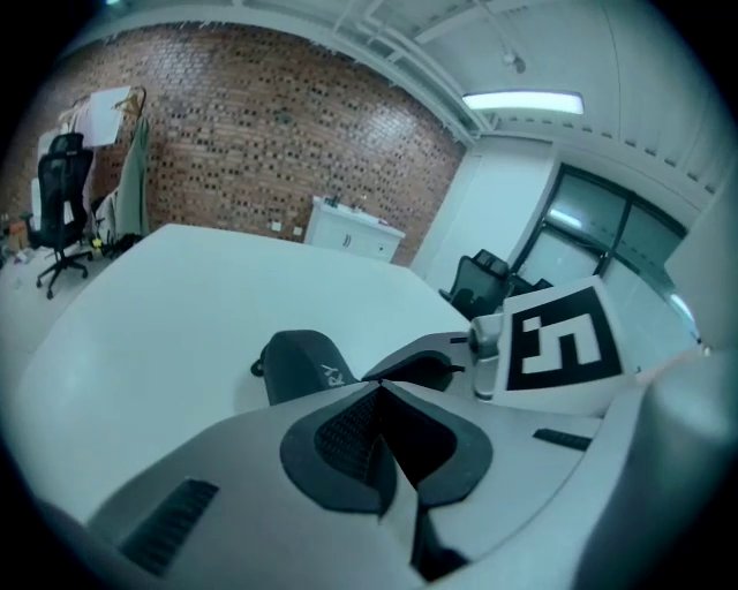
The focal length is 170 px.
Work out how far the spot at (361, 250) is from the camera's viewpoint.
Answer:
1.83 m
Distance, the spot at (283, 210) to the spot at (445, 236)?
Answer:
2.14 m
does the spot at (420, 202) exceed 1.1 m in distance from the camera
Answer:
Yes
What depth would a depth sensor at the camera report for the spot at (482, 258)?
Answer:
1.36 m
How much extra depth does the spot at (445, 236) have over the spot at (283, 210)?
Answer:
0.76 m
